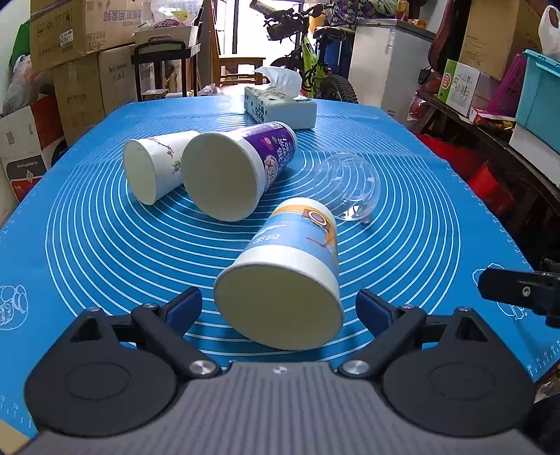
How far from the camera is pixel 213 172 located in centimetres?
20.2

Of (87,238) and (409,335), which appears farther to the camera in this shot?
(87,238)

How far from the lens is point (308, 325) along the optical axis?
114 millimetres

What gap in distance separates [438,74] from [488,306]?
4.180 feet

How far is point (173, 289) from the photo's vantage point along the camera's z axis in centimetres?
17.0

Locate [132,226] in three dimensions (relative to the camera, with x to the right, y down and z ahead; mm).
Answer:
(-135, -2, 212)

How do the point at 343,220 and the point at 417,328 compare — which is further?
the point at 343,220

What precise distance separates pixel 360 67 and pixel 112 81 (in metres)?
1.45

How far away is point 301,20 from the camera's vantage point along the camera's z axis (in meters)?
1.07

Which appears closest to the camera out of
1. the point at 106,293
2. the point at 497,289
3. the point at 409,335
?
the point at 409,335

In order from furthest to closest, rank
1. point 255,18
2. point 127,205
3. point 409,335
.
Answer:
1. point 255,18
2. point 127,205
3. point 409,335

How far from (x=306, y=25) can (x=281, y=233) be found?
1.44 m

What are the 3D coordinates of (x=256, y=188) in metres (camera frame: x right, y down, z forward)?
(-0.018, -0.030, 0.194)

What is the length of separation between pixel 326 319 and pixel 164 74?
4.182 feet

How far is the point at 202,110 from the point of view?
463mm

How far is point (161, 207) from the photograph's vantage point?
0.23 metres

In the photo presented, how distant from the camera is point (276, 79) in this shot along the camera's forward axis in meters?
0.38

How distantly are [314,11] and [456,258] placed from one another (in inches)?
59.25

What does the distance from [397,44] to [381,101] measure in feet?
1.14

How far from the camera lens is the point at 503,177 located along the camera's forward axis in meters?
0.66

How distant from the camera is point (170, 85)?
1.15m

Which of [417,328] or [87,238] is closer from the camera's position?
[417,328]

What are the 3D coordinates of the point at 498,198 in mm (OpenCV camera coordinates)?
(704, -98, 622)
